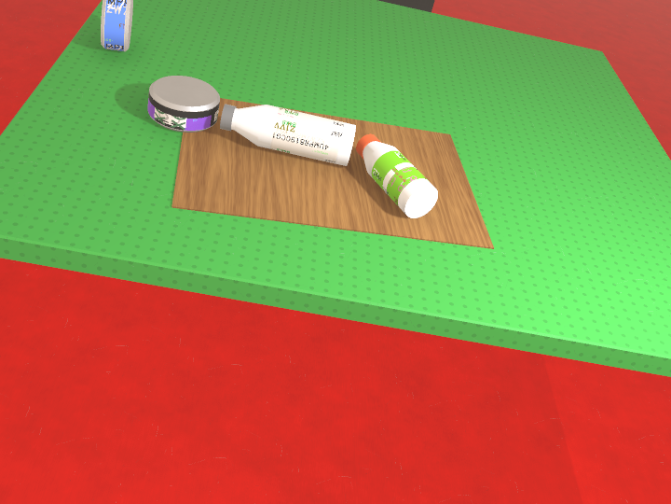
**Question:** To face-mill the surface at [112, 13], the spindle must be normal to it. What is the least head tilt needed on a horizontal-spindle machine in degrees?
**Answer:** 29°

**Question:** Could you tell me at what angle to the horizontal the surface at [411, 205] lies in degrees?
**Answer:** 89°

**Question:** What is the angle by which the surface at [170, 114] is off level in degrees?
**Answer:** 90°

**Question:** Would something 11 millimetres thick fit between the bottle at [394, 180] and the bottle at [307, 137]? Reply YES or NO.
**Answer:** NO

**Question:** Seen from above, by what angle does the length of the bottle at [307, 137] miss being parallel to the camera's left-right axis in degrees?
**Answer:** 4°

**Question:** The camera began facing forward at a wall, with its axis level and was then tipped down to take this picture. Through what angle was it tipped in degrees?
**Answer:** 37°

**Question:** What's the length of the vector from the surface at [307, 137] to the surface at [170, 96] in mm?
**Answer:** 170 millimetres

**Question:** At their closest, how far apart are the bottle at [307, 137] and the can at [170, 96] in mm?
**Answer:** 10 millimetres

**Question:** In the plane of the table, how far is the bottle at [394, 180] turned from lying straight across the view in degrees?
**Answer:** 60°

